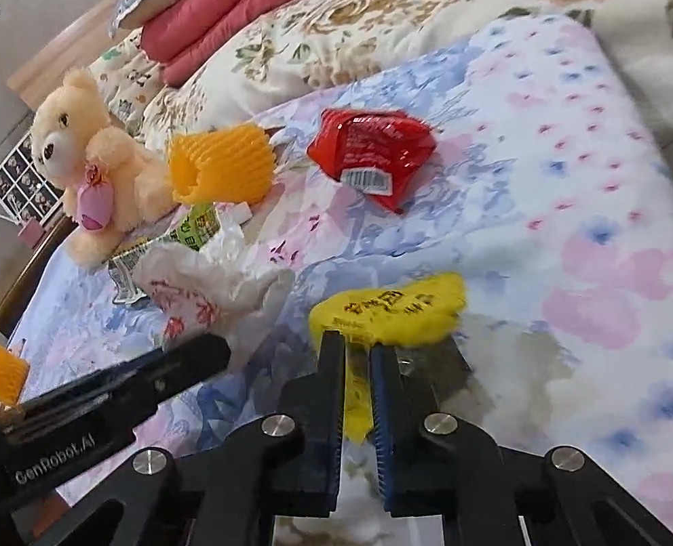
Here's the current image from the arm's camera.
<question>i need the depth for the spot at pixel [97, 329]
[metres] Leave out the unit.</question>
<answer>0.36</answer>
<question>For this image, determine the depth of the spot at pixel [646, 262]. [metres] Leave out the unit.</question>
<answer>0.13</answer>
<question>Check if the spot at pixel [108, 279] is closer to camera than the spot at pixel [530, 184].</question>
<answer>Nope</answer>
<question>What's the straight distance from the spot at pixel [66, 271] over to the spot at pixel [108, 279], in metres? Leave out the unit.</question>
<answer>0.21</answer>
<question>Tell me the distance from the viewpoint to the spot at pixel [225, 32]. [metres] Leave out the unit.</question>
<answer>0.79</answer>
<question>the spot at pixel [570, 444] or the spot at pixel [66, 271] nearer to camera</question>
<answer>spot at pixel [570, 444]</answer>
